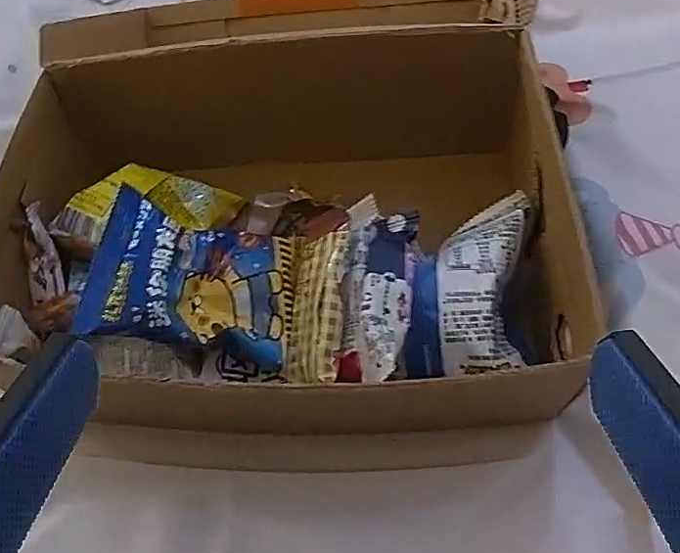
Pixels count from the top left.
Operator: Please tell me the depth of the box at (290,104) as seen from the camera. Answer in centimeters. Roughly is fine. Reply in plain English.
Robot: Roughly 34 cm.
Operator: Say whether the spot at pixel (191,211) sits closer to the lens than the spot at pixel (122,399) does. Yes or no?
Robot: No
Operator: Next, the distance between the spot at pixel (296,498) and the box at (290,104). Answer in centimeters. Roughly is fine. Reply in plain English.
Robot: Close to 21 cm.
